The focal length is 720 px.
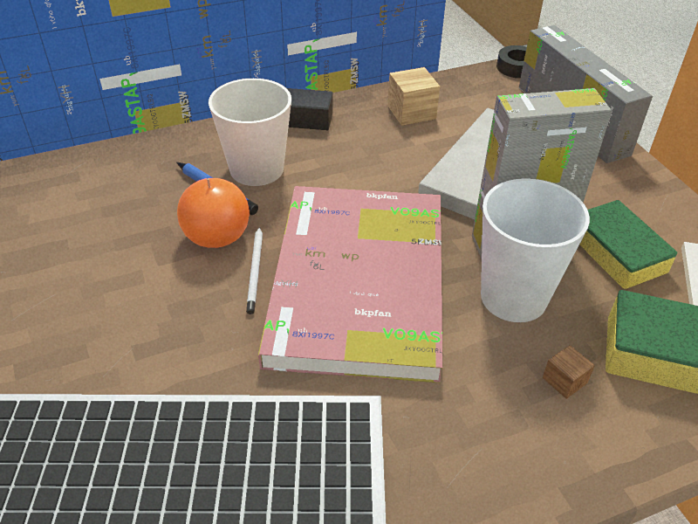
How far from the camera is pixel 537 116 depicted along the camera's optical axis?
61.1cm

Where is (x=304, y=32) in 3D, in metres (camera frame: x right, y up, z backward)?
(-0.072, 0.376, -1.185)

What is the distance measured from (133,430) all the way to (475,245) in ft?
1.238

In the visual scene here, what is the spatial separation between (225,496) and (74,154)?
1.624 feet

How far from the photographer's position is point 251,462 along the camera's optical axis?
1.790ft

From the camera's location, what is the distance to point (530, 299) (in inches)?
25.24

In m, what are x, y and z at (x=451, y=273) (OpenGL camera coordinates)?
(0.101, -0.012, -0.713)

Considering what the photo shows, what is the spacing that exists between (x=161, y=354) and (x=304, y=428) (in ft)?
0.515

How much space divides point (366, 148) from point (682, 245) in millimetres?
363

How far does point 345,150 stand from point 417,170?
0.092m

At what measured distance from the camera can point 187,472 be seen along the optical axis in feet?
1.765

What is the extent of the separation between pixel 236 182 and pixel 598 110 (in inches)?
15.48

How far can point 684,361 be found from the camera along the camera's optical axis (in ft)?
1.940

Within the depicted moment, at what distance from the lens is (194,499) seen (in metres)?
0.522

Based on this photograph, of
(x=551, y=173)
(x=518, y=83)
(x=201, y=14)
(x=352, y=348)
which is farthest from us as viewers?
(x=201, y=14)

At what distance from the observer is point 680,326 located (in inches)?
24.30

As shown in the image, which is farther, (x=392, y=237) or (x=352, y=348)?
(x=392, y=237)

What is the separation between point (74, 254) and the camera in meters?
0.726

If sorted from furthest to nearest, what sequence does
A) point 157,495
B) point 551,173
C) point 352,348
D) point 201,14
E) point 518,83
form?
point 201,14
point 518,83
point 551,173
point 352,348
point 157,495

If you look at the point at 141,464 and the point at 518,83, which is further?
the point at 518,83

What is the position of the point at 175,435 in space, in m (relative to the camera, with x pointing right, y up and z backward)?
(-0.135, -0.135, -0.563)

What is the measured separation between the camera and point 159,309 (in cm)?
67.5
